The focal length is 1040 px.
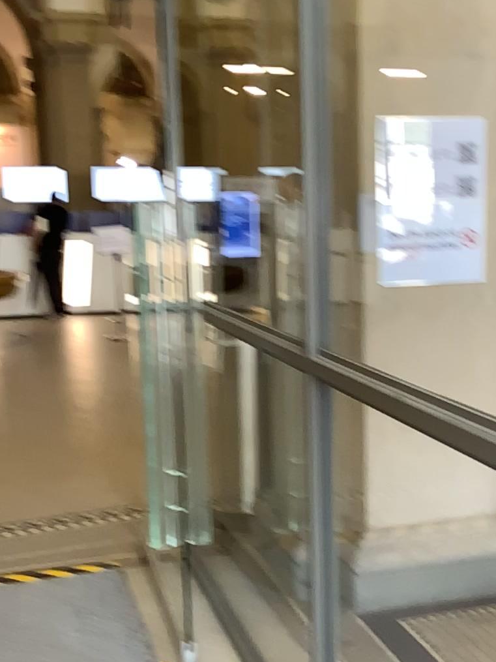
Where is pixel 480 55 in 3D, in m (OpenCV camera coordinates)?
(0.86, -1.02, 3.85)

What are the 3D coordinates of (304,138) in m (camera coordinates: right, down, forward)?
(0.19, -0.64, 3.49)

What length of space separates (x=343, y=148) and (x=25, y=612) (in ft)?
6.95

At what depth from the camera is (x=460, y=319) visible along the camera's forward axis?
3.93 m

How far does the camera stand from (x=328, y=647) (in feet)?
8.61

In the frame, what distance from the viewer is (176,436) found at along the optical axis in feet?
11.5

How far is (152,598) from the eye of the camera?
3.80 metres

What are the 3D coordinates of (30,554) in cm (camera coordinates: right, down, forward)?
(-95, 98, 459)

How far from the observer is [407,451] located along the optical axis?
155 inches

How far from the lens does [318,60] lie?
12.3ft

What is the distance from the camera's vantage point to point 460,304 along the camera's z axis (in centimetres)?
392

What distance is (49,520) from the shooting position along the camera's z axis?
491cm

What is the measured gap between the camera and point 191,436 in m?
3.52

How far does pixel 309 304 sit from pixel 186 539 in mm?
1240
